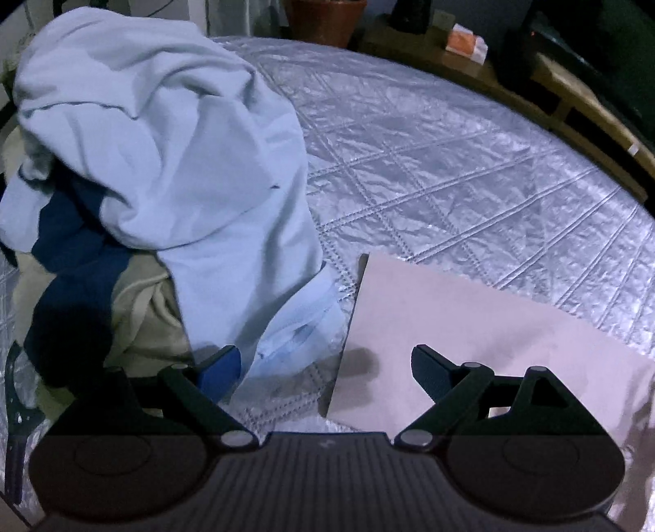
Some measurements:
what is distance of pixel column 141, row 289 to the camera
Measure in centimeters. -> 16.3 cm.
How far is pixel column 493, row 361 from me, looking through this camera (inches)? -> 7.7 in.
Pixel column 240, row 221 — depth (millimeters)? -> 190 mm.
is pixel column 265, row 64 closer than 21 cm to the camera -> No.
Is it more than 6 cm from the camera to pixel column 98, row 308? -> Yes.
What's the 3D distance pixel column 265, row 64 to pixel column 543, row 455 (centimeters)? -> 42.8 cm.
